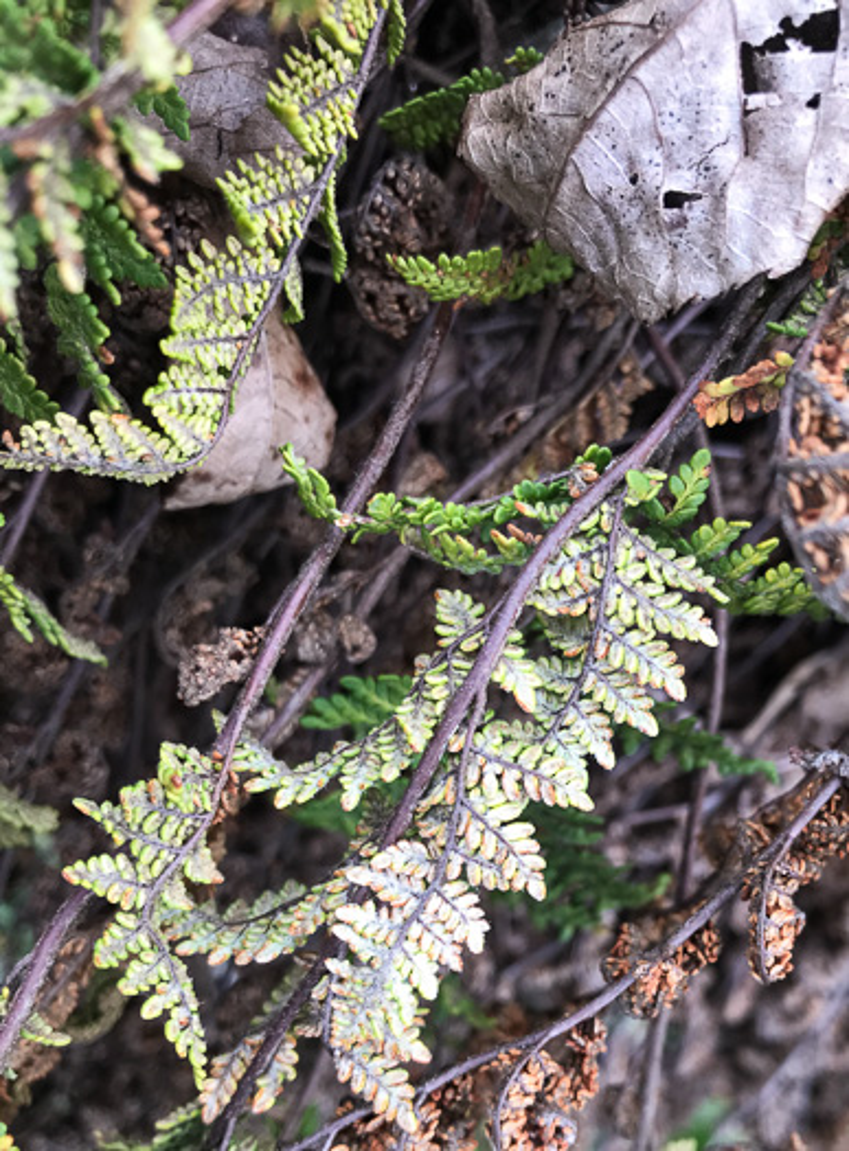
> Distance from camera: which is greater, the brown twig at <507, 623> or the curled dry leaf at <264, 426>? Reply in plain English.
Out of the brown twig at <507, 623> and the curled dry leaf at <264, 426>, the one further from the camera is the curled dry leaf.
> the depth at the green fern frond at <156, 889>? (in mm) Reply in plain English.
The depth of the green fern frond at <156, 889> is 207 mm.
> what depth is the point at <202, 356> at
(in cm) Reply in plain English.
From where the picture was taken, the point at <202, 356> is about 20.4 cm away.
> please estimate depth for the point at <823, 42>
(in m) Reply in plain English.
Relative to the camera, the point at <823, 42> sits at a depth of 0.198 m.
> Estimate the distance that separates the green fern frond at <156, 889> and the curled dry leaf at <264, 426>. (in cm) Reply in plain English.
In the real scene, the green fern frond at <156, 889> and the curled dry leaf at <264, 426> are separated by 7.3 cm, point to point.
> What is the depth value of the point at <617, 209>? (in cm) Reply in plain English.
The camera sees the point at <617, 209> at a depth of 20.9 cm.
